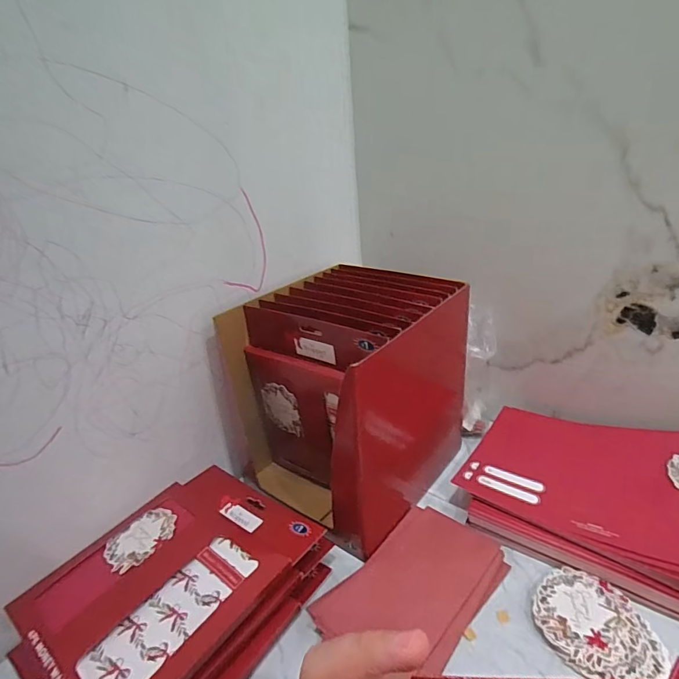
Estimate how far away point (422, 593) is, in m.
0.429
